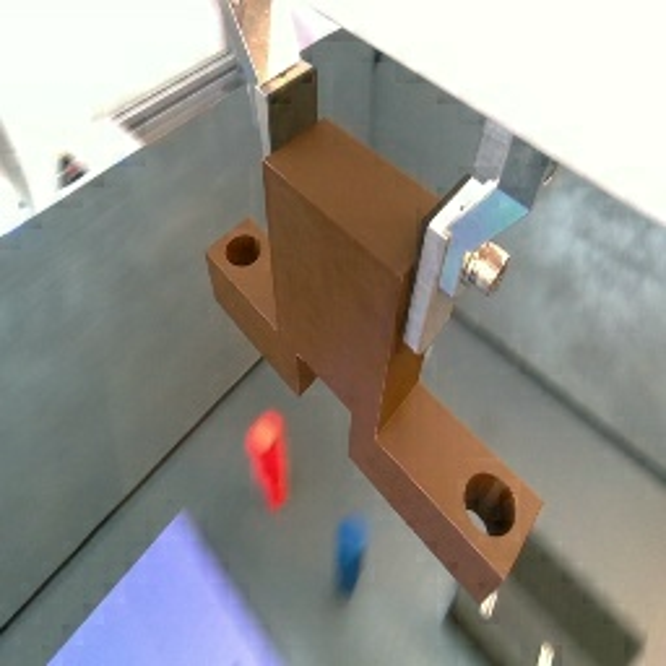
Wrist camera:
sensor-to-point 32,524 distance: 35.3 centimeters.
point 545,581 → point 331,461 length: 20.4 centimeters.
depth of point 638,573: 36.3 centimeters.
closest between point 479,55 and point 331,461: Point 479,55.
